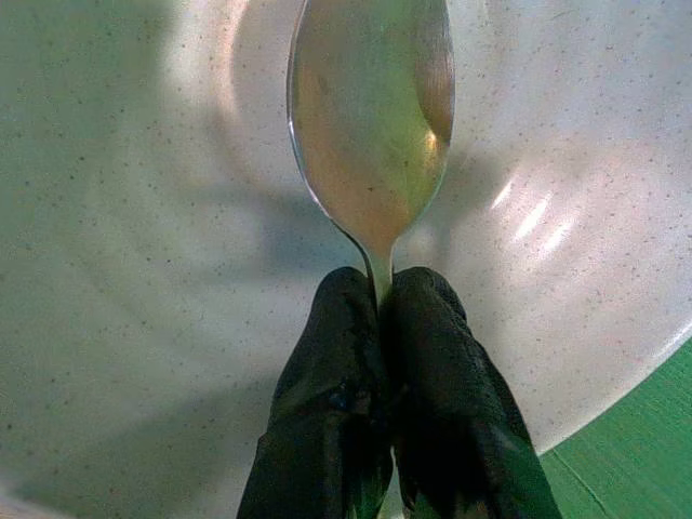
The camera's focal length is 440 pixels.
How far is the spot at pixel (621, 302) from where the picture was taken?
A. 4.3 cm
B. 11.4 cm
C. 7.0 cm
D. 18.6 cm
B. 11.4 cm

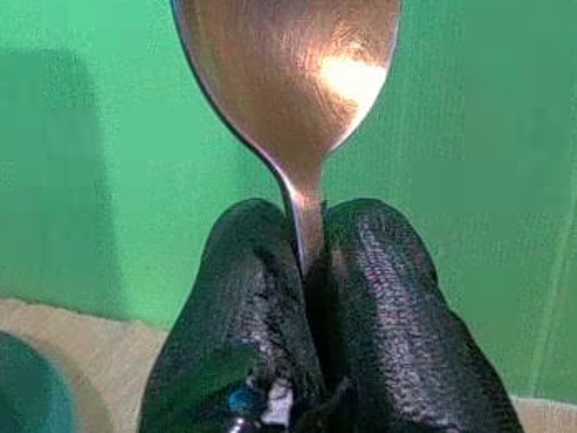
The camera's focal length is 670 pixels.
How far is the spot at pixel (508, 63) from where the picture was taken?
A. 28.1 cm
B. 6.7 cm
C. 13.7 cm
A. 28.1 cm

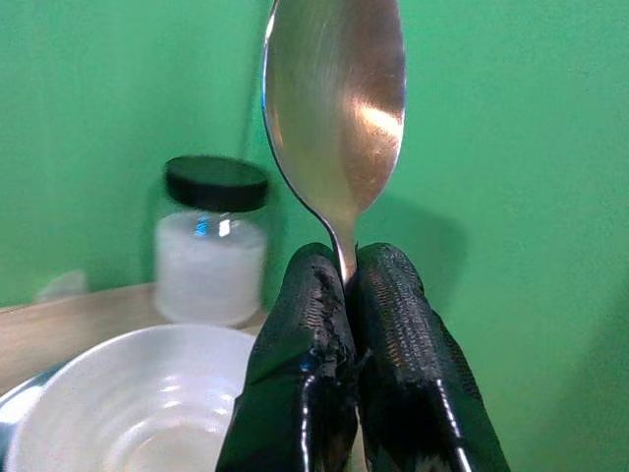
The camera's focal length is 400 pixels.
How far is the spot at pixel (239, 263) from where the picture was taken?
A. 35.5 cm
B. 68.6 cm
A. 35.5 cm

